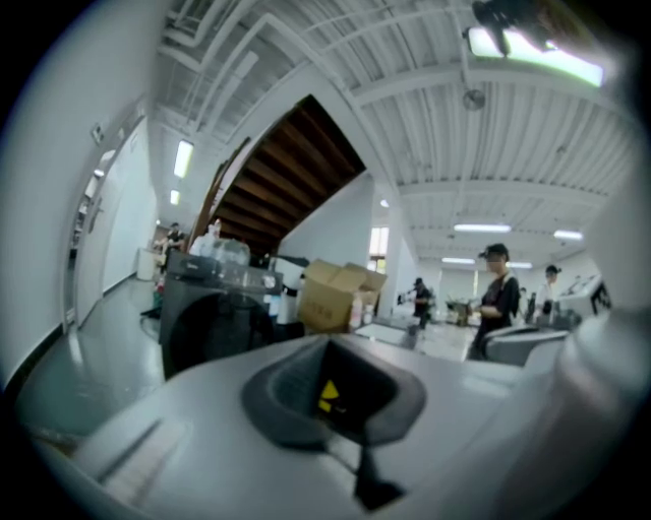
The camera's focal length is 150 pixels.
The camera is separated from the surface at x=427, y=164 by 1.7 metres.
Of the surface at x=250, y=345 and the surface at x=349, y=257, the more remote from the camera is the surface at x=349, y=257.
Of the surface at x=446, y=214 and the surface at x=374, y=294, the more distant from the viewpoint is the surface at x=446, y=214.
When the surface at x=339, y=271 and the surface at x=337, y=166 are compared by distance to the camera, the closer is the surface at x=339, y=271.
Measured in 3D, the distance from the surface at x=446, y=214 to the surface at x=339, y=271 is 3.1 metres.
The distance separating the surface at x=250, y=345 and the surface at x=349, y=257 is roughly 1.5 metres.
